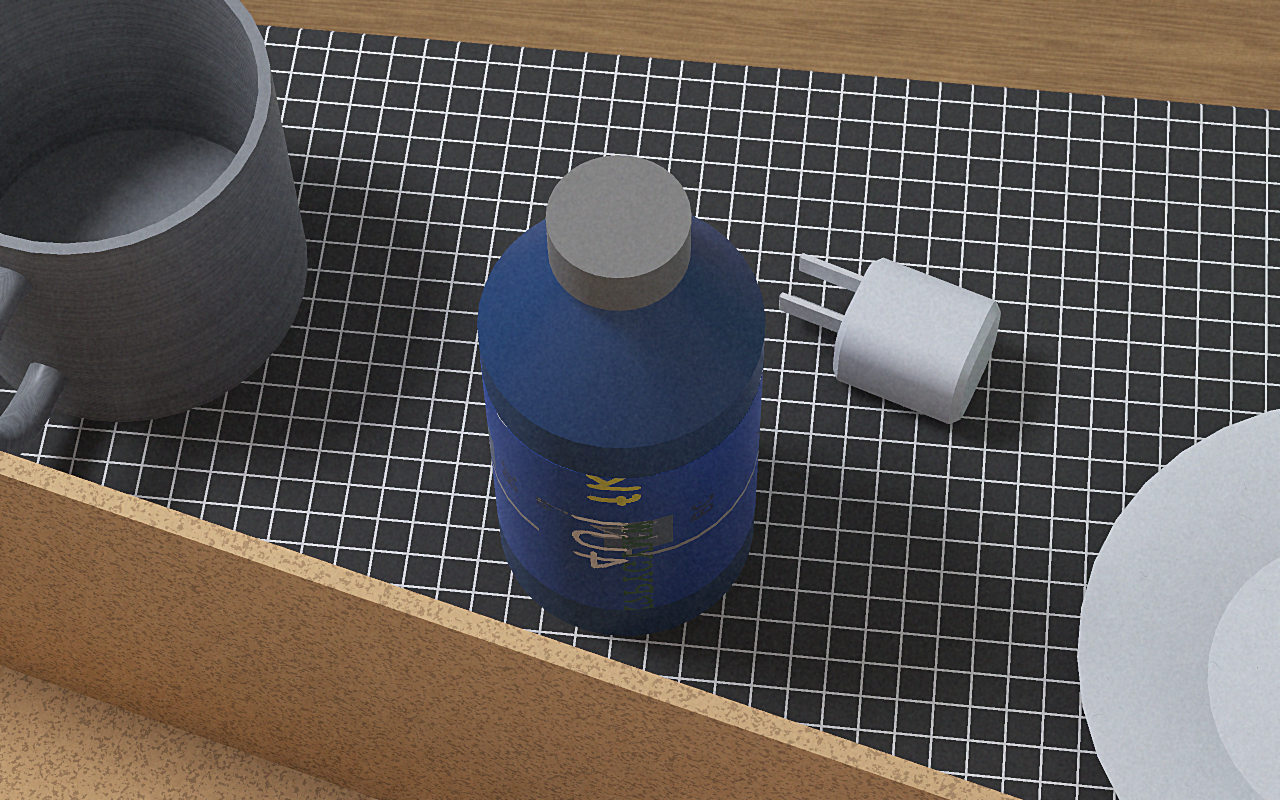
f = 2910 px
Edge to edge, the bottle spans 6.1 centimeters.
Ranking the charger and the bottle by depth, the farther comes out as the charger.
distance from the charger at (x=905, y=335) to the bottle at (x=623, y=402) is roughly 12.0 centimeters
